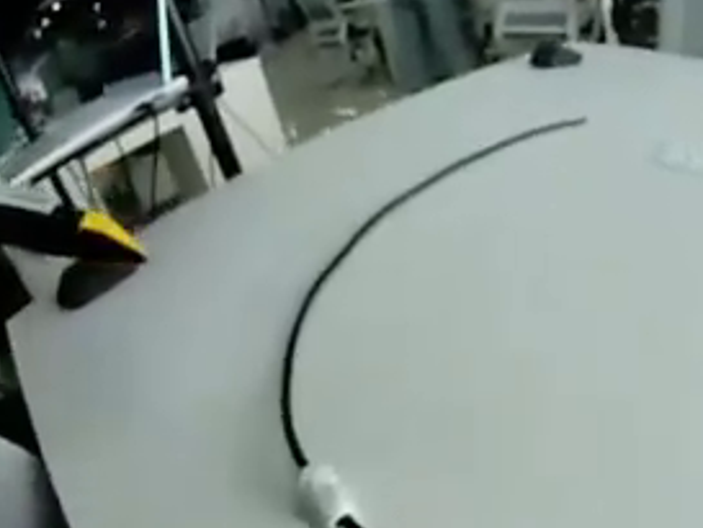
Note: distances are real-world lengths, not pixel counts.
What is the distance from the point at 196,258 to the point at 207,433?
25.2 cm

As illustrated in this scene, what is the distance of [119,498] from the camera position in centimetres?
27.3

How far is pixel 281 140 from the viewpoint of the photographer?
214.4cm

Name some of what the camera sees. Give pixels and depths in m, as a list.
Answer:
- gland [323,493]: 0.226 m

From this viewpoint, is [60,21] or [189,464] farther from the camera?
[60,21]

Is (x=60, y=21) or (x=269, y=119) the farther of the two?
(x=60, y=21)

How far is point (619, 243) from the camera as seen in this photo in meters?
0.372

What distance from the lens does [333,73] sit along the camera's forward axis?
186.43 inches

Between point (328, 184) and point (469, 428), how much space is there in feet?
1.277

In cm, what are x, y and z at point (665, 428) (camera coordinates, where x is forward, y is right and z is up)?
(22.6, 15.5, -7.3)

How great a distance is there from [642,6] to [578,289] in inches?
95.10

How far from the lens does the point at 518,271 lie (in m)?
0.370

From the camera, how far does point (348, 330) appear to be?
0.356m

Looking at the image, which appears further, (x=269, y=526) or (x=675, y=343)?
(x=675, y=343)

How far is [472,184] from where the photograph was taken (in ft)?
1.684

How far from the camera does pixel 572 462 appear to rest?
0.740ft

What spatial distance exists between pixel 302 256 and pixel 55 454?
0.255 meters

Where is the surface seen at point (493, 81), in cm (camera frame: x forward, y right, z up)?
(86.4, 23.4, 31.5)
